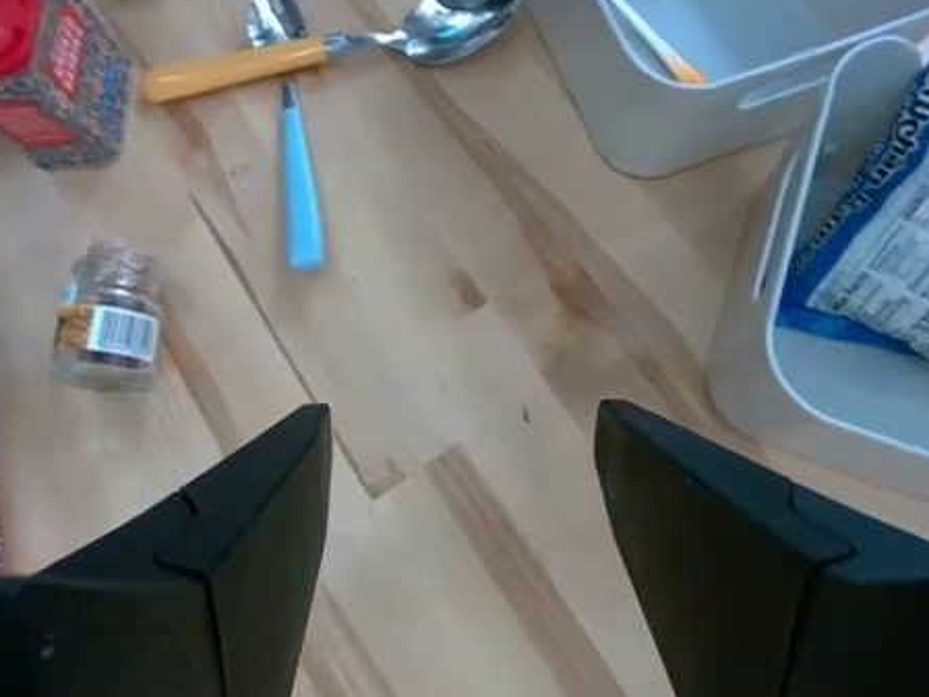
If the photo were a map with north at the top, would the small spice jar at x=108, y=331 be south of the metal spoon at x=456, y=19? yes
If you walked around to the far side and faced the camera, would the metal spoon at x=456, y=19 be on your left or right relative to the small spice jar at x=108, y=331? left
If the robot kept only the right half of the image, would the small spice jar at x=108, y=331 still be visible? no
